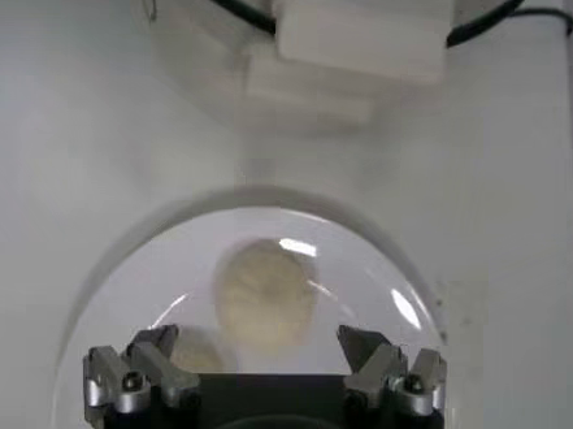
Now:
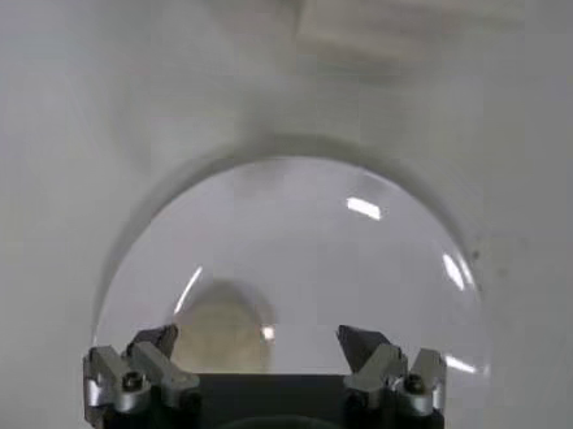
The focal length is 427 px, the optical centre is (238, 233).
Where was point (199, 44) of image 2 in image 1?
[172, 107]
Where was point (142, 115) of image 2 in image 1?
[117, 169]
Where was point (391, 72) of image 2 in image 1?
[350, 131]
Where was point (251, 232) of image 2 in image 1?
[218, 280]
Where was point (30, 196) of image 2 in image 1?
[5, 245]
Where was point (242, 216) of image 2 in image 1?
[209, 264]
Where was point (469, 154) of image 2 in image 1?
[426, 206]
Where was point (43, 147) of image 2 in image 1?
[21, 199]
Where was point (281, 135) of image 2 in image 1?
[248, 189]
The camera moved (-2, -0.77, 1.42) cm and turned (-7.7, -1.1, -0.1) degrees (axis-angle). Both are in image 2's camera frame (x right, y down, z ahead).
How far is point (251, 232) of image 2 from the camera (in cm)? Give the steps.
In image 1: (218, 280)
Lens distortion: small
Without the rotation = (218, 280) rotated by (7.7, 1.1, 0.1) degrees = (226, 222)
Shift in x = 226 − 251 = -25 px
Pixels from centre = 226 − 238 = -12 px
Depth = (focal length × move right − pixels from centre × move ahead) / shift = (427 × (-2) − (-12) × 1.42) / (-25) = (-854 − (-17.04)) / (-25) = -836.96 / (-25) = 33.5 cm
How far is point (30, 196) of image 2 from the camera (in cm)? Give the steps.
In image 1: (5, 245)
Lens distortion: small
Without the rotation = (5, 245) rotated by (7.7, 1.1, 0.1) degrees = (14, 187)
Shift in x = 14 − 30 = -16 px
Pixels from centre = 14 − 238 = -224 px
Depth = (focal length × move right − pixels from centre × move ahead) / shift = (427 × (-2) − (-224) × 1.42) / (-16) = (-854 − (-318.08)) / (-16) = -535.92 / (-16) = 33.5 cm
